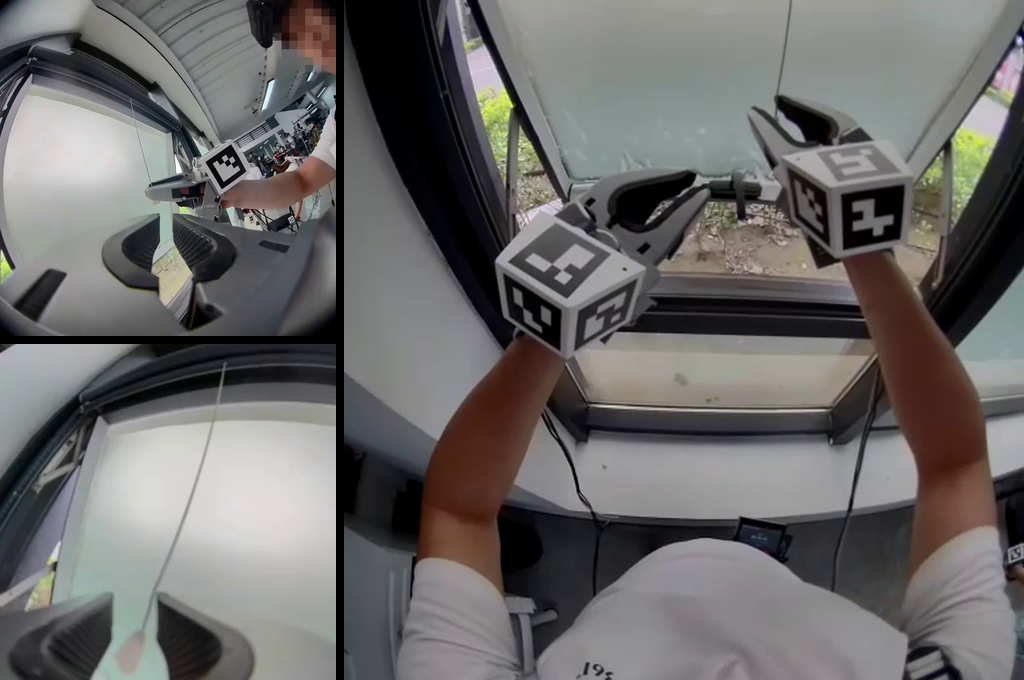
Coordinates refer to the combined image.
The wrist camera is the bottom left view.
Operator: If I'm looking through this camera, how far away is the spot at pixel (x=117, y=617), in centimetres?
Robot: 34.0 cm
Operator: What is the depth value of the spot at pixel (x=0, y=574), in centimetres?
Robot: 27.9 cm
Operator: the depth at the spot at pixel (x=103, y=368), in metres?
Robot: 0.516 m
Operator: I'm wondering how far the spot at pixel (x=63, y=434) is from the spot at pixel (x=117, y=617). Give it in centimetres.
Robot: 49.2 cm
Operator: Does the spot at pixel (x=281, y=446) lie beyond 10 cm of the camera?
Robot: Yes
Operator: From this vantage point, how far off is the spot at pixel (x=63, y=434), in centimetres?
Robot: 37.1 cm
